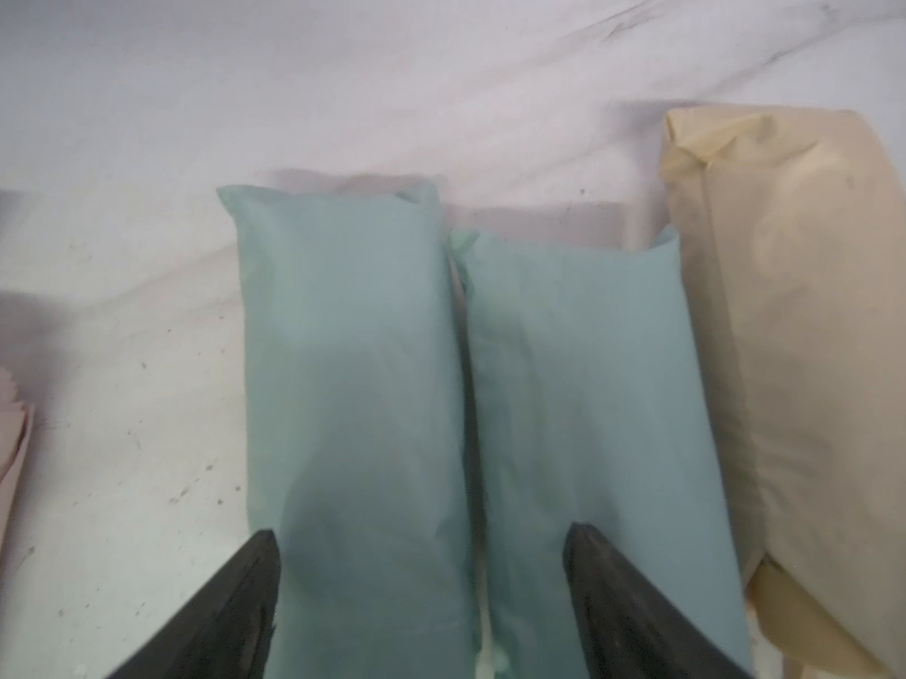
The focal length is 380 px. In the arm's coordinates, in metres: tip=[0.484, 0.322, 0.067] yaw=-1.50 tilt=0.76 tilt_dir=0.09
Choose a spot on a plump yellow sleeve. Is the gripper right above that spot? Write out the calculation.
Plump yellow sleeve: at (803, 329)
Spot straight below the gripper: (425, 545)
Offset right in the image ≈ 0.114 m
Offset up in the image ≈ 0.057 m
Image right, in the arm's axes = (cos(yaw), sin(yaw)) = (cos(-1.50), sin(-1.50)) = (0.071, -0.997)
Image up, in the arm's axes = (-sin(yaw), cos(yaw)) = (0.997, 0.071)
Move = offset right * image right + offset up * image up = 0.114 * (0.071, -0.997) + 0.057 * (0.997, 0.071) = (0.065, -0.110) m
Goal = tip + move = (0.484, 0.322) + (0.065, -0.110) = (0.549, 0.212) m
Length of the move = sqrt(0.065^2 + (-0.110)^2) = 0.128 m
Lined up (within 0.02 m)? 0.128 >= 0.02, so no
